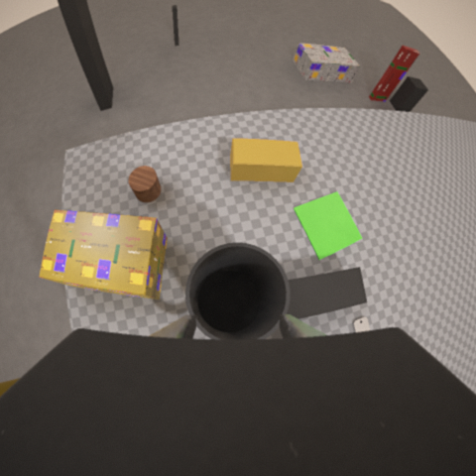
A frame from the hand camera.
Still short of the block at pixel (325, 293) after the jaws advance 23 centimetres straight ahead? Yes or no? No
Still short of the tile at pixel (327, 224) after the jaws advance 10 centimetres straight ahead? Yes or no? Yes
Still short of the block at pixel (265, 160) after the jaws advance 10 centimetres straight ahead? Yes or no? Yes
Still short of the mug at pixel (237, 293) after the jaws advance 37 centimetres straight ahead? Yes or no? No
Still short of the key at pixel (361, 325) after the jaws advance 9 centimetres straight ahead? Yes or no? Yes
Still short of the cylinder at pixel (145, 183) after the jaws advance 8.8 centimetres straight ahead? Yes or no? Yes
